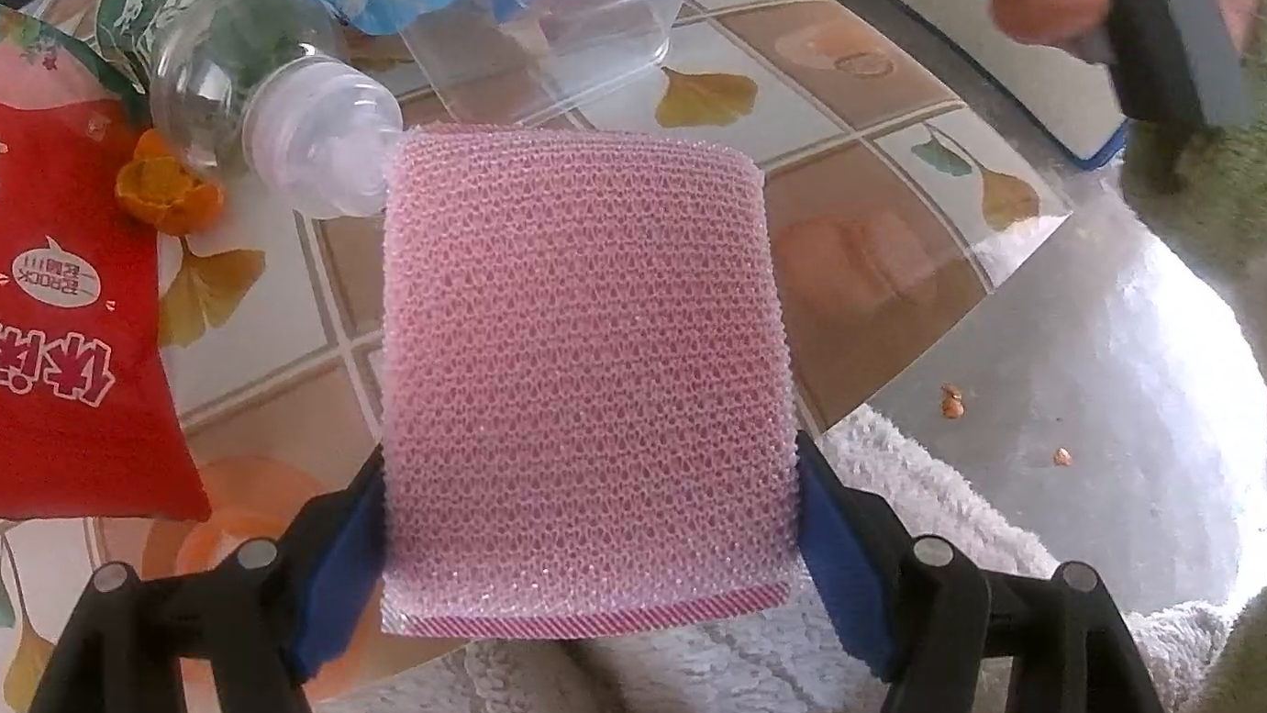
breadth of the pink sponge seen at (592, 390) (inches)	3
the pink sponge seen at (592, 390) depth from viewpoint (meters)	0.09
